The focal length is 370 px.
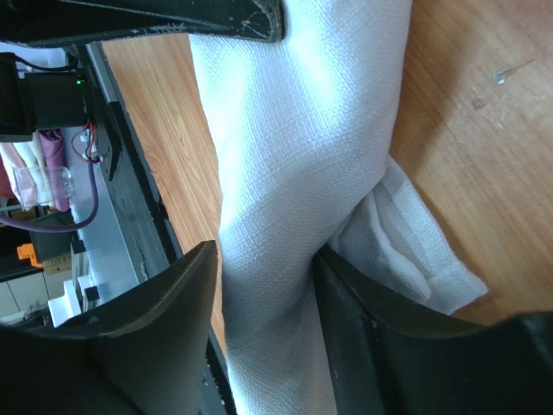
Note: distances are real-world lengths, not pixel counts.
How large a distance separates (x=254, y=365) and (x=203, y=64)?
10.8cm

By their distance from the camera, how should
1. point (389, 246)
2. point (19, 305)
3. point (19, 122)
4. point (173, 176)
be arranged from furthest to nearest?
point (19, 305), point (19, 122), point (173, 176), point (389, 246)

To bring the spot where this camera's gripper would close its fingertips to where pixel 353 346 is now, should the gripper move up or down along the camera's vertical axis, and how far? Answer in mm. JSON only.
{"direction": "down", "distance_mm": 18}

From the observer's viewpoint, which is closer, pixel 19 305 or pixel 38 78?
pixel 38 78

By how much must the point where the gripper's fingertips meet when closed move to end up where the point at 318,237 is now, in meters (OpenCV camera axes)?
(0.017, -0.007, -0.026)

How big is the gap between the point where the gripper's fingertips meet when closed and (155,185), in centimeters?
23.5

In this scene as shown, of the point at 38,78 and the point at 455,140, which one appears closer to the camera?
the point at 455,140

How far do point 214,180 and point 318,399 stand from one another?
134 millimetres

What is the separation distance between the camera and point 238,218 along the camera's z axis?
0.388 ft

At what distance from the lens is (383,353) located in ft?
0.219

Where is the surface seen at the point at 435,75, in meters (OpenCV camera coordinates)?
(0.043, -0.036, 0.101)

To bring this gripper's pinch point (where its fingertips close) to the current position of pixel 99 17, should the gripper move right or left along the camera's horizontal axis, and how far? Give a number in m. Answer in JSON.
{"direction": "left", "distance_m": 0.047}

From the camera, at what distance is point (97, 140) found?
0.433 meters

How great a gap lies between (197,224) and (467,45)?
0.207 m

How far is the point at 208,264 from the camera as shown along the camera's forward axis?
0.128 m

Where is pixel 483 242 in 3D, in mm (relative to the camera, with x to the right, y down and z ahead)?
(56, 10, 100)

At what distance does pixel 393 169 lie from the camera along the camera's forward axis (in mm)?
118

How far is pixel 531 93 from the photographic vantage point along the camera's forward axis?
0.084 m

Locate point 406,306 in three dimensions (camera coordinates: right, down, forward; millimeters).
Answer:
(29, 22, 83)

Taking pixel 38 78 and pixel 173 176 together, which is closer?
pixel 173 176

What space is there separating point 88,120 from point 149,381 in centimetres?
43.2

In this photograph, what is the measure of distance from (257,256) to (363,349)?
0.160 ft

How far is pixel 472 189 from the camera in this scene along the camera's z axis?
10.0cm

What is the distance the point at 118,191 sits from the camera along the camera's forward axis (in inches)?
16.60

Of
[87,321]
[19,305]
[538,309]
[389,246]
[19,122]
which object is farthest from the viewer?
[19,305]

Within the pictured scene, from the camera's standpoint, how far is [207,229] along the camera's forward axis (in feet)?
0.821

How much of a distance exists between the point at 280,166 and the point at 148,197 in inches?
10.90
